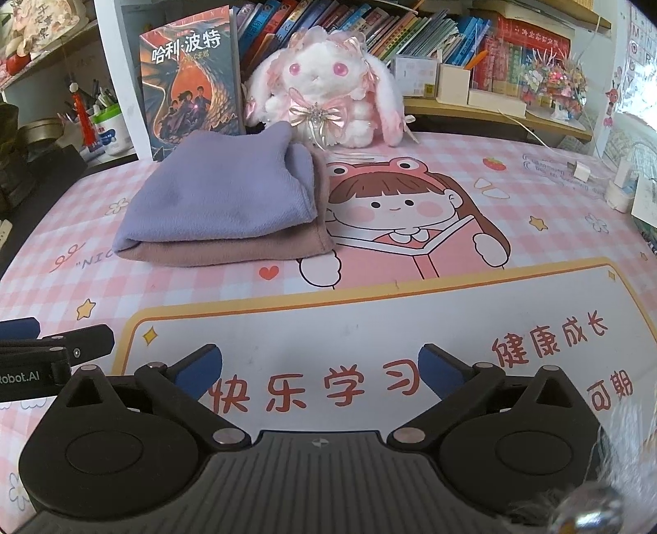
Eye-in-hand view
How much is the distance from pixel (252, 139) to pixel (435, 140), in centimeters? Digits only.
28.7

Camera distance of pixel (252, 139), in centimeters? Digits only.
33.3

Tell me if pixel (420, 235) is beyond 50 cm from the camera.
nope

Tell me how far into the scene pixel (493, 113) sits, measured from the camera. (in centimeters) Digits only.
43.8

What's the depth of pixel (309, 26) in this frame, in centimeters? Digits only.
39.5

Which one is less deep in the scene, pixel (276, 250) or pixel (446, 32)?
pixel (276, 250)

Depth to pixel (435, 140), please. (in centimeters) Digits only.
43.0

